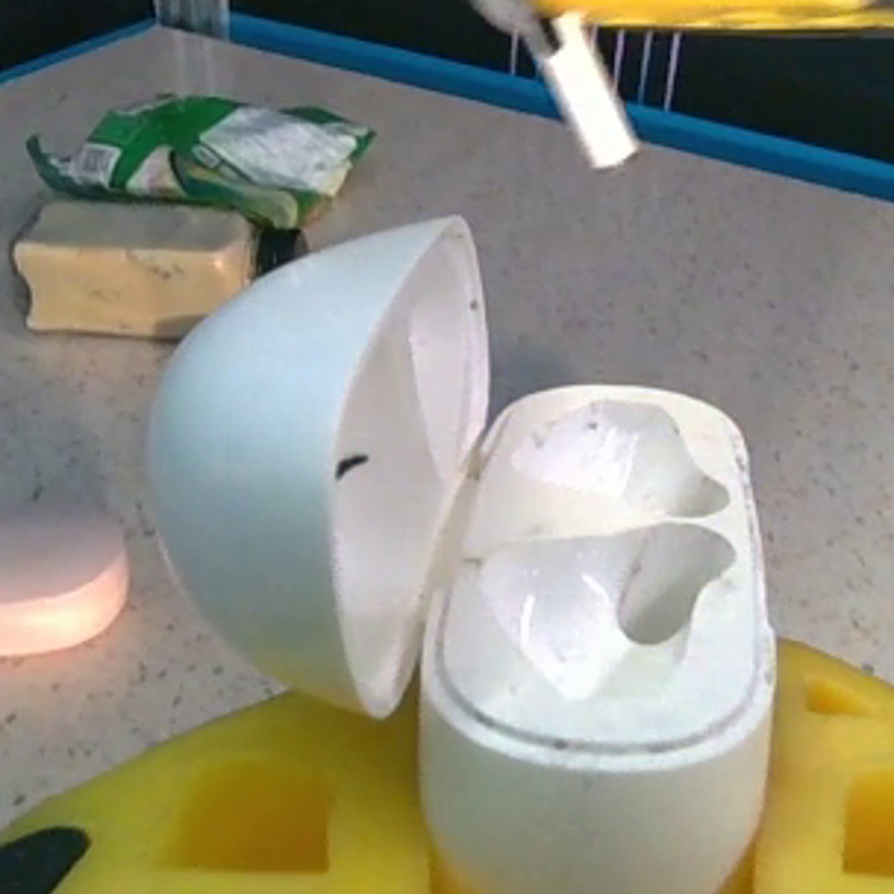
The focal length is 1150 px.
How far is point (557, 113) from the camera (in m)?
0.727
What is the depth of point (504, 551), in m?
0.070
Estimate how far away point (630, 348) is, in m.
0.480
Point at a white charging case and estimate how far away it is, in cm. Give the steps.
Location: (563, 557)
Opposite edges: (259, 281), (748, 837)
Span in the image = √((748 − 259)² + (837 − 281)²) = 740 px
True span ≈ 4.2 cm
Depth = focal length × true span ÷ span in the image = 1150 × 4.2 ÷ 740 = 6.5 cm
